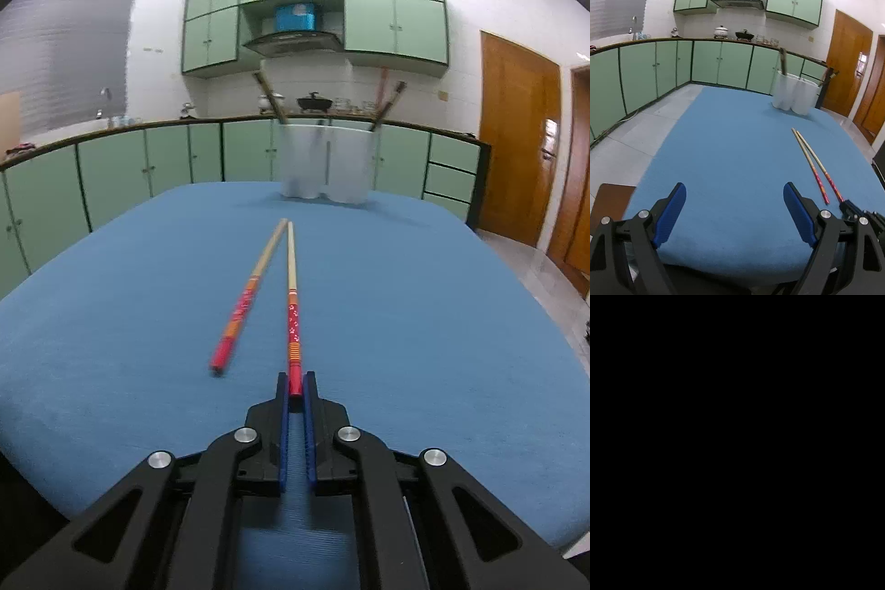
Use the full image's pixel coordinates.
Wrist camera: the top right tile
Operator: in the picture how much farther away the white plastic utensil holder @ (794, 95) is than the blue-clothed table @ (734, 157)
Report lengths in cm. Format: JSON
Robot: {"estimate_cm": 18.5}
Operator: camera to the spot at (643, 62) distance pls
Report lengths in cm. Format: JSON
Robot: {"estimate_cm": 106.5}
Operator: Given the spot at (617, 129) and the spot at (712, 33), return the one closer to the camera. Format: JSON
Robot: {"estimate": "spot at (617, 129)"}
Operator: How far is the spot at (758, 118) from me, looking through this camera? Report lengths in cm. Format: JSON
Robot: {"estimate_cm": 40.3}
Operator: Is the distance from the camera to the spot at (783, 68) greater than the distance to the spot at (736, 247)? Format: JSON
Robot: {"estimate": true}
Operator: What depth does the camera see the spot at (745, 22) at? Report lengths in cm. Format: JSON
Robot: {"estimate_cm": 184.7}
